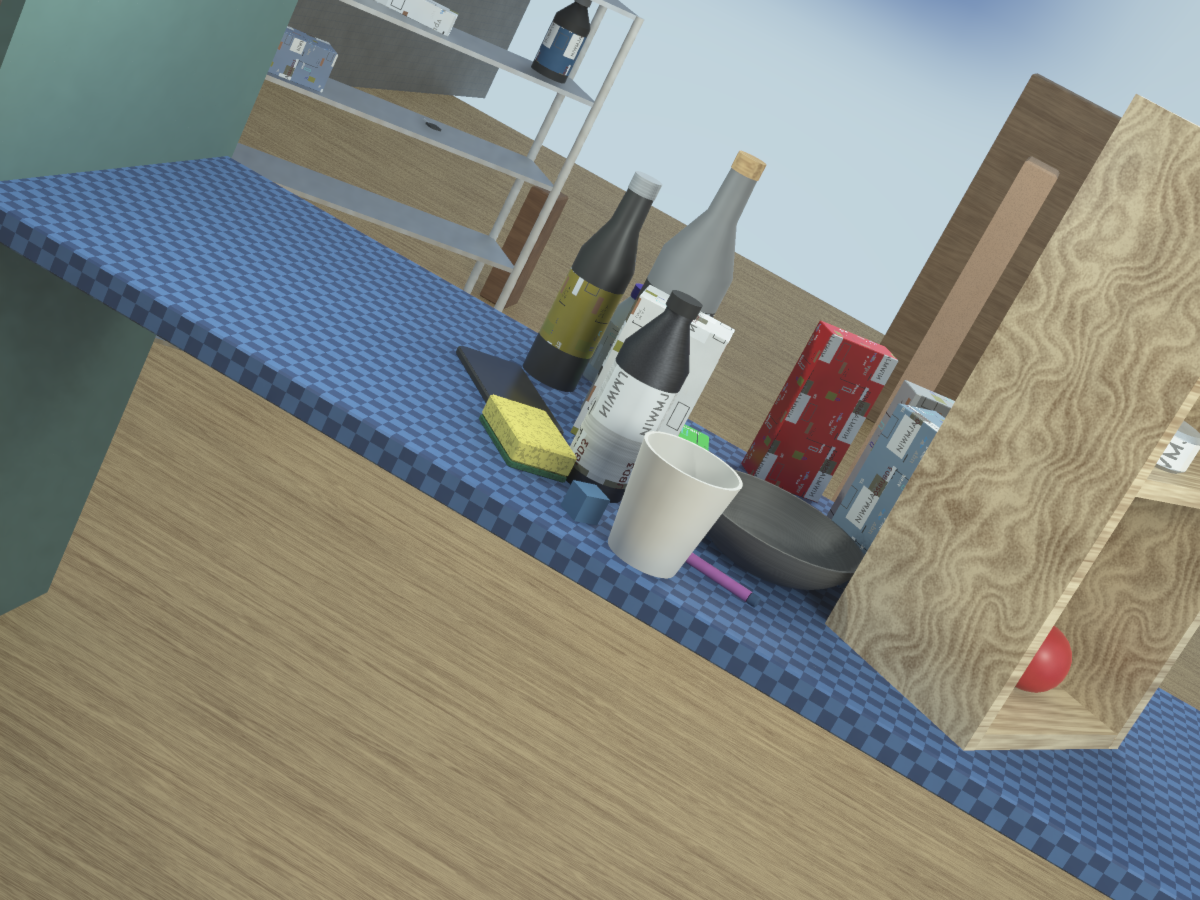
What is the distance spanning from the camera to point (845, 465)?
4.50 m

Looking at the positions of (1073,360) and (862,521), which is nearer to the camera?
(1073,360)

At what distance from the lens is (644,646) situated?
294.6 centimetres

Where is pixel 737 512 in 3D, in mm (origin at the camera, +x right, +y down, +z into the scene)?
(130, 59, 1712)

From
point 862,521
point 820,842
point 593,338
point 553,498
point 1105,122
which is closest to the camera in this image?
point 553,498

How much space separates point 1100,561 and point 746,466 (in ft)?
1.28

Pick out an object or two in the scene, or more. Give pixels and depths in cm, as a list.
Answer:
- bottle (591, 292): 181.0 cm
- phone (502, 380): 176.3 cm

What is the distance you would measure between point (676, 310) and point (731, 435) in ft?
8.87

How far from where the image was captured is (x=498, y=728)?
247.4 cm

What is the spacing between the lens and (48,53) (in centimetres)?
159.1

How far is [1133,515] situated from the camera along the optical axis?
5.453 feet

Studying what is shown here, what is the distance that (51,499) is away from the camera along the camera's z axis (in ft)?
6.92

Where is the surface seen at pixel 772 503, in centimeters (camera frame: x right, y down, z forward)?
(16.5, 5.1, 172.9)

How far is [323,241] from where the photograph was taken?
192.9 centimetres

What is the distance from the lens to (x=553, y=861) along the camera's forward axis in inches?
88.07

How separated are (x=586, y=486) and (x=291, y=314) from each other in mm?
338

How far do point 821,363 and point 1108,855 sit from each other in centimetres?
60.3

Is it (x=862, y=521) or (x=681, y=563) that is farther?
(x=862, y=521)
